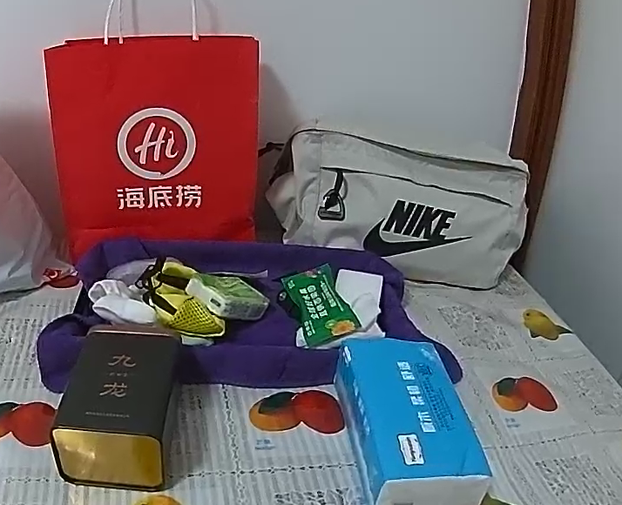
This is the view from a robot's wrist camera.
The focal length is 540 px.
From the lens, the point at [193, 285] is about 51.4 centimeters away.
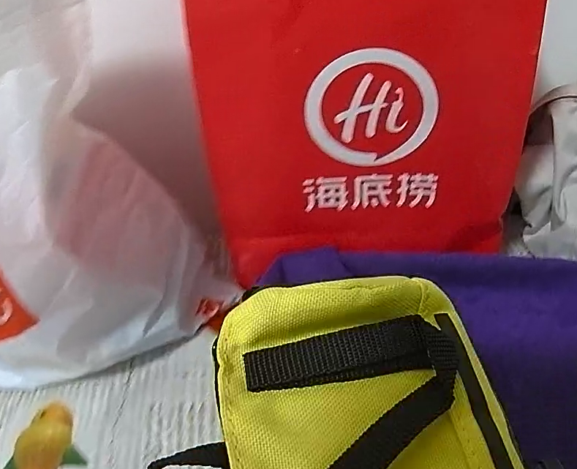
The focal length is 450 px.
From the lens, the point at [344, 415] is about 10.4 centimeters away.
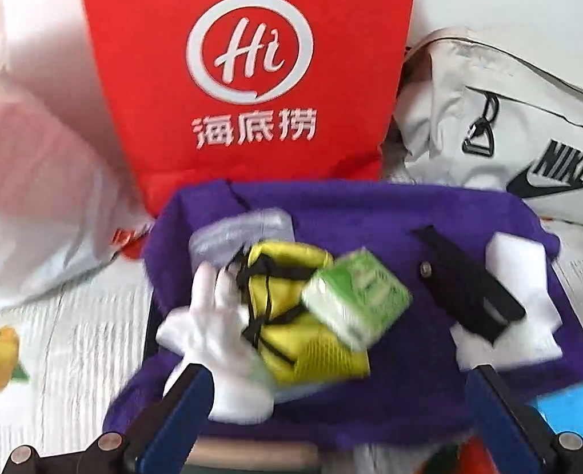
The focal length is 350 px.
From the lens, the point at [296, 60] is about 22.6 centimeters away.
